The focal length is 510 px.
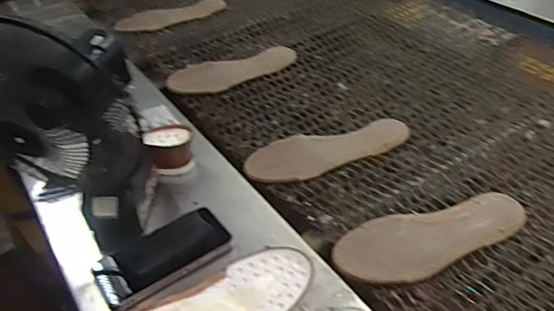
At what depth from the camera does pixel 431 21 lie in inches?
44.77

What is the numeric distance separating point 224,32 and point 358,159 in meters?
0.536

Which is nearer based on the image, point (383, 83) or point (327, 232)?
point (327, 232)

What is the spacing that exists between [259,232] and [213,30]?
66.5 centimetres

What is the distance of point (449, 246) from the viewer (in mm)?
632

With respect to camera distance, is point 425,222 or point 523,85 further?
point 523,85

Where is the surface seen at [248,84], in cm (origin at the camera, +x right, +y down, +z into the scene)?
(-5.5, -14.0, 100.5)

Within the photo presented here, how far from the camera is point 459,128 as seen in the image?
84.4 cm

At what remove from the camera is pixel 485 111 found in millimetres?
868

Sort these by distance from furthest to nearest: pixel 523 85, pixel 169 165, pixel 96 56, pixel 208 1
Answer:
1. pixel 208 1
2. pixel 523 85
3. pixel 169 165
4. pixel 96 56

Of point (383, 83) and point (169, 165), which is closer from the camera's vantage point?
point (169, 165)

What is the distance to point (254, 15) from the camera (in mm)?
1232

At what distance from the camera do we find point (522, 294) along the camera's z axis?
0.600 meters

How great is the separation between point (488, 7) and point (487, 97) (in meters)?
0.390

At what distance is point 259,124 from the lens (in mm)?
899

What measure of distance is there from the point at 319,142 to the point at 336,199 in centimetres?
12.1

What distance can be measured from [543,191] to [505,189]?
0.164 ft

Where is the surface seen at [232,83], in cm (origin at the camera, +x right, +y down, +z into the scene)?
(-8.7, -14.3, 101.4)

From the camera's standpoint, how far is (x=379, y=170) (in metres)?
0.766

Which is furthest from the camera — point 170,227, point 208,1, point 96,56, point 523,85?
point 208,1

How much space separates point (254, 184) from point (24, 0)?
0.959 metres

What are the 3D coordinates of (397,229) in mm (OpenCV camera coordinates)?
(150, 92, 638)

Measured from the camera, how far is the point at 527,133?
810 mm
